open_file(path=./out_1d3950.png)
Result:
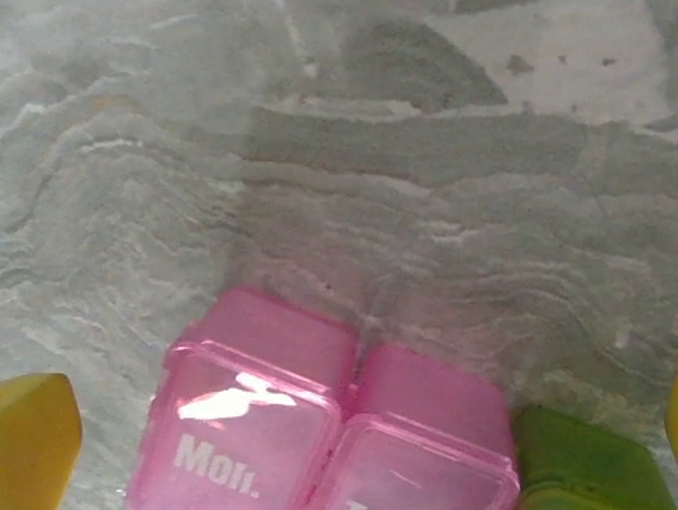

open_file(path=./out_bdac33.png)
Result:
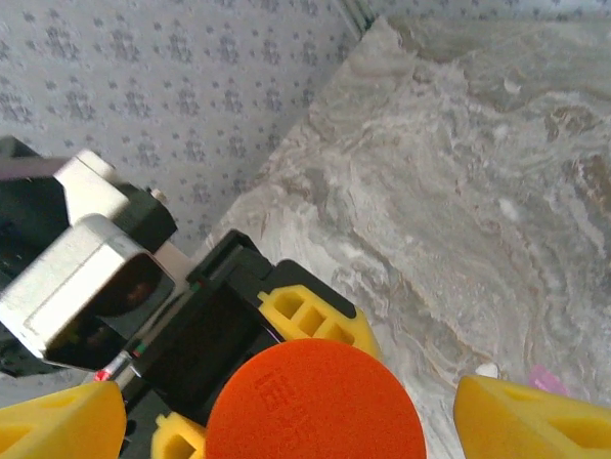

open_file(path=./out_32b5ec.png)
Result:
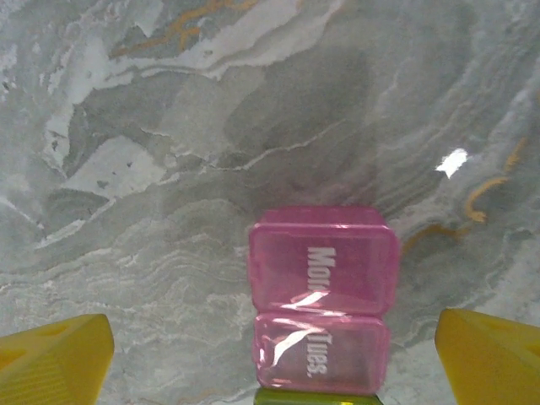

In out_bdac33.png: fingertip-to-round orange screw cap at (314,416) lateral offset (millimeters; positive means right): +5
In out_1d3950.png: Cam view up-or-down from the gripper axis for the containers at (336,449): down
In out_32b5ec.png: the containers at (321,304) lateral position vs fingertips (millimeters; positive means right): +13
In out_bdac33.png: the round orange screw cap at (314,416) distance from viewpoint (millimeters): 85
